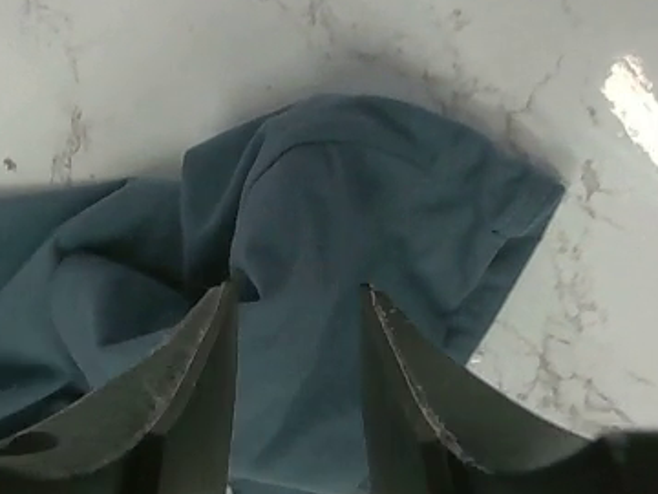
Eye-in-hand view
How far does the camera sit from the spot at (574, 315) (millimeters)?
It's roughly 256 mm from the lens.
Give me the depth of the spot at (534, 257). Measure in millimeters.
Its depth is about 254 mm.
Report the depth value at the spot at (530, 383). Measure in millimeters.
The camera is 268 mm from the spot at (530, 383).
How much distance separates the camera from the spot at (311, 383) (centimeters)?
It's 25.7 cm away.
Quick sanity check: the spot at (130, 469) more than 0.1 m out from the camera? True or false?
false
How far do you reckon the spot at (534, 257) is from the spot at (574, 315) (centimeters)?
2.5 cm or so.
